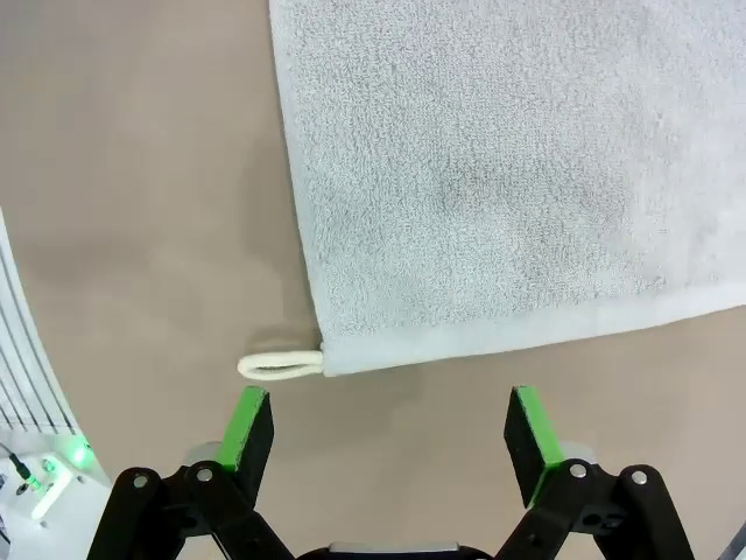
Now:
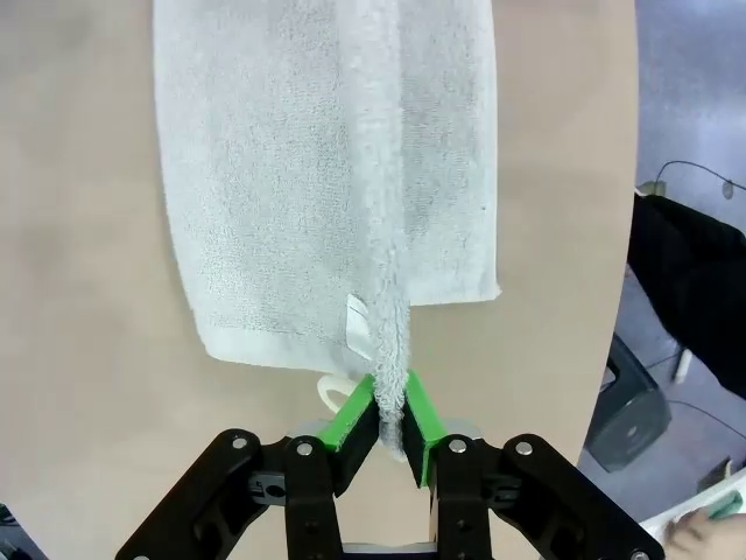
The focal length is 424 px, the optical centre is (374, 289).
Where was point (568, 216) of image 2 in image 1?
out of view
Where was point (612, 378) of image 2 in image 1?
hidden
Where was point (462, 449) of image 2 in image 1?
on the gripper
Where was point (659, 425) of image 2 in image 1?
out of view
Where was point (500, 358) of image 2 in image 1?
out of view
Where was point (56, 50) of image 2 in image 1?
out of view
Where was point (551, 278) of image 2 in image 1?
out of view
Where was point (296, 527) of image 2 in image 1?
on the gripper
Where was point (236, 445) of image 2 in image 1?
on the gripper
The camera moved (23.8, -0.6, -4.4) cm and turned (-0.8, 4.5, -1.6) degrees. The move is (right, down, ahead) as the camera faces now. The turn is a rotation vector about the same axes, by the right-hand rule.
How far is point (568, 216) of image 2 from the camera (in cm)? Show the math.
Same point in image 1: out of view, so can't triangulate
Estimated depth ≈ 23.6 cm
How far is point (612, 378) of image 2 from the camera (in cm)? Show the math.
Same point in image 1: hidden, so can't triangulate
Estimated depth ≈ 107.3 cm
